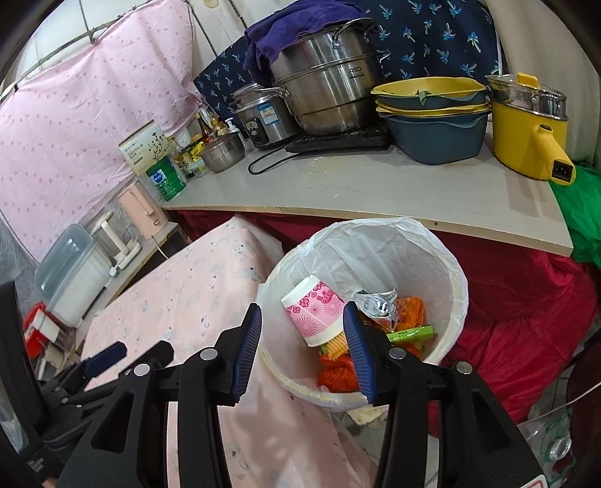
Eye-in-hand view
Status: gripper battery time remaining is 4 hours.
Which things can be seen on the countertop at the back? The countertop holds steel pots, a stack of blue and yellow basins, a yellow pot with a lid, a green container and some bottles.
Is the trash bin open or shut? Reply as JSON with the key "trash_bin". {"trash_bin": "open"}
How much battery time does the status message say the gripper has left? The gripper has 4 hours of battery time left.
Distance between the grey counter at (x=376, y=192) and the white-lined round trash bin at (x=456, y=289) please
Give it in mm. 210
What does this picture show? A robot gripper is held over a lined trash bin with some rubbish in it, in a kitchen area with pots and basins on a counter.
